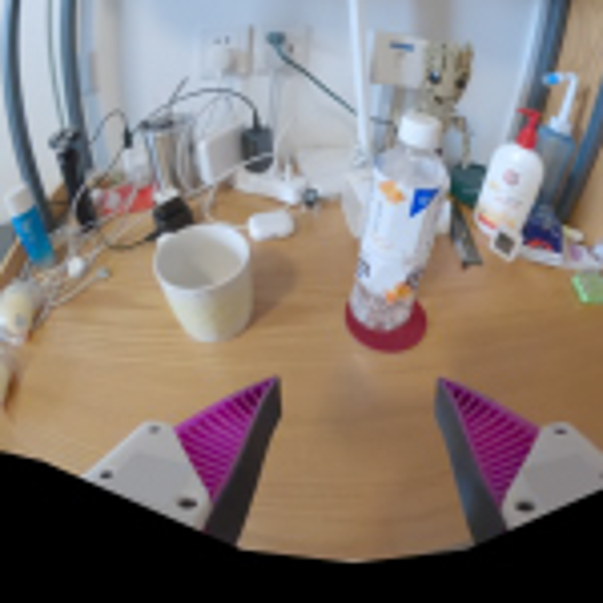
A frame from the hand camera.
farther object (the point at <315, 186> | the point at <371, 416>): The point at <315, 186>.
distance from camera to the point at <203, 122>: 20.2 inches.
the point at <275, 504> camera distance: 9.6 inches.
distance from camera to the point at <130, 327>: 13.8 inches.
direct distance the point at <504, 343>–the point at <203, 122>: 21.5 inches.
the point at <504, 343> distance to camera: 13.1 inches.
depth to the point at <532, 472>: 2.8 inches.
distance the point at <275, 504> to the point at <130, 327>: 9.1 inches.
